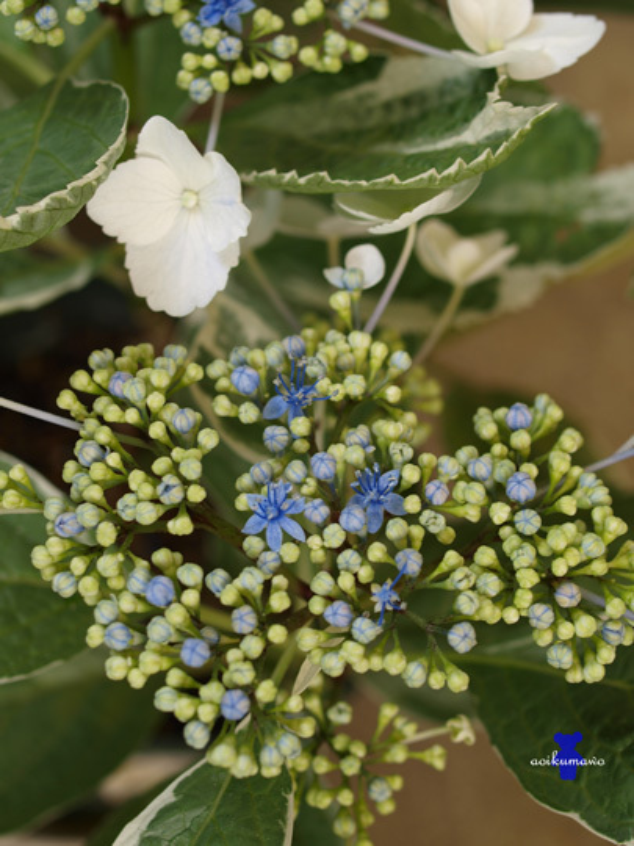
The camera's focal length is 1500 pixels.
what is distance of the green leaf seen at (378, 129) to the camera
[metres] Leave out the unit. 0.243
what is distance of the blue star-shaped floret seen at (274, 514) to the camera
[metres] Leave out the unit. 0.205
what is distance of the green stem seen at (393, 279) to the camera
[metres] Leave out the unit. 0.239
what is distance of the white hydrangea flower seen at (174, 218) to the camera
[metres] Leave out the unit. 0.224
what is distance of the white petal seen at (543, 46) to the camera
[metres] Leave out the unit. 0.228
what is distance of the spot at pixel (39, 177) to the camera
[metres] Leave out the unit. 0.219
